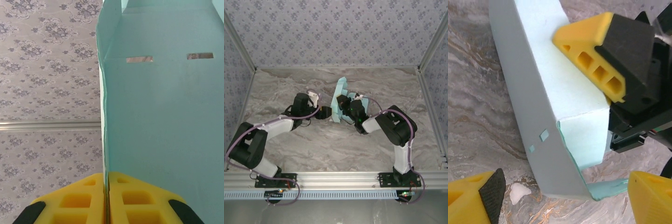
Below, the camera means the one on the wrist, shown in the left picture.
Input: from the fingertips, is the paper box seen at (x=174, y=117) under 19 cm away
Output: Yep
